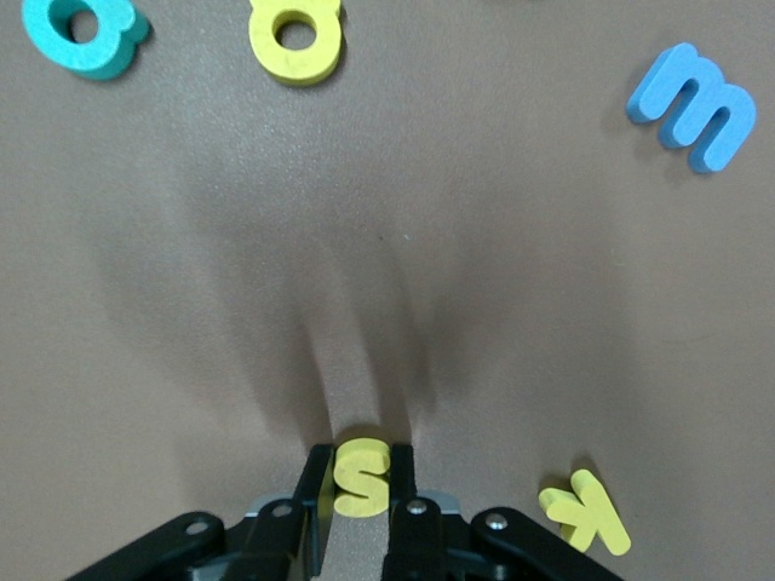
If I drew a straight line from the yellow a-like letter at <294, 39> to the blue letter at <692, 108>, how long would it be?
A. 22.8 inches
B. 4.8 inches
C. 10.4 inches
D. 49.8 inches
B. 4.8 inches
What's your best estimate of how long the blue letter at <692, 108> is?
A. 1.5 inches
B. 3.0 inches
A. 1.5 inches
